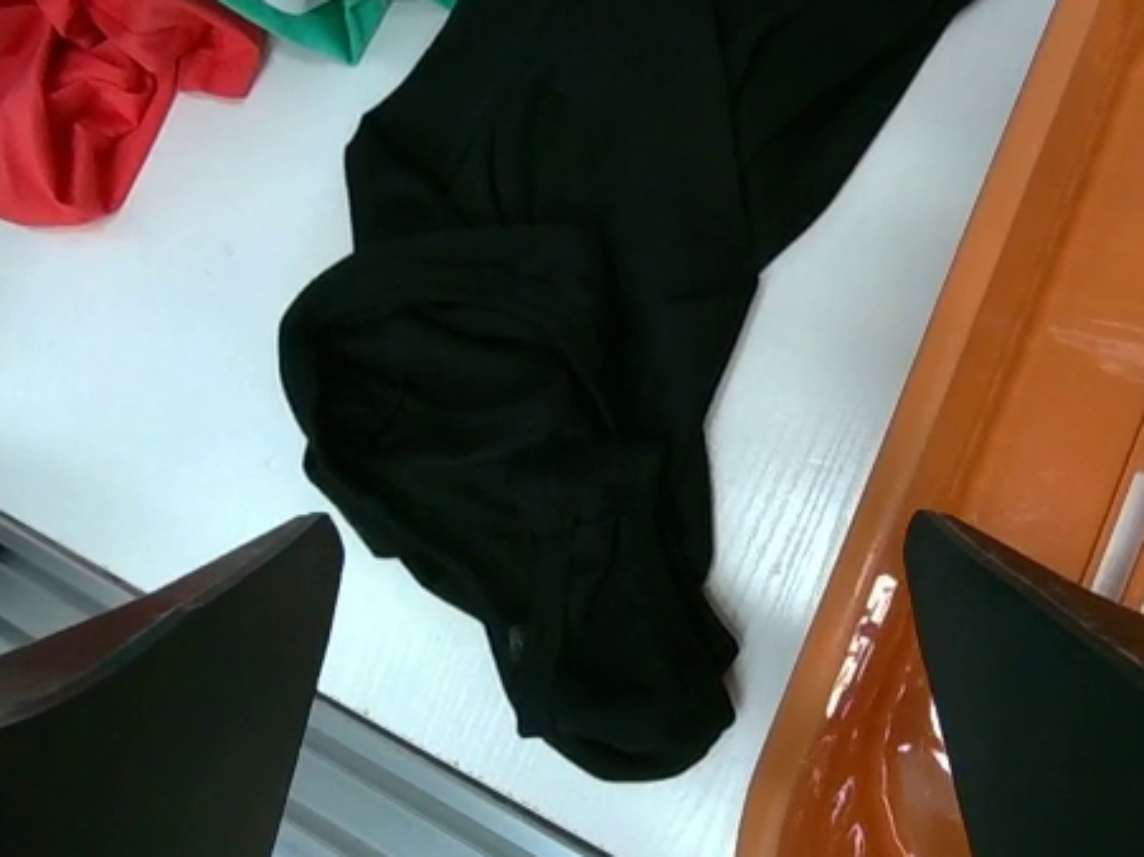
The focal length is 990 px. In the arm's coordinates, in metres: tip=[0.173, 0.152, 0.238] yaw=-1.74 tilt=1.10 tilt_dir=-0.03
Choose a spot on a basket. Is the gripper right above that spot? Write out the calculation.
Basket: pixel (1081, 363)
Going straight down, the gripper lands at: (796, 592)
Offset right in the image ≈ 0.102 m
Offset up in the image ≈ 0.073 m
Image right, in the arm's axes = (cos(yaw), sin(yaw)) = (cos(-1.74), sin(-1.74)) = (-0.168, -0.986)
Image up, in the arm's axes = (-sin(yaw), cos(yaw)) = (0.986, -0.168)
Move = offset right * image right + offset up * image up = 0.102 * (-0.168, -0.986) + 0.073 * (0.986, -0.168) = (0.055, -0.113) m
Target = tip + move = (0.173, 0.152) + (0.055, -0.113) = (0.228, 0.039) m
Length of the move = sqrt(0.055^2 + (-0.113)^2) = 0.126 m
Lined up (within 0.02 m)? 0.126 >= 0.02, so no
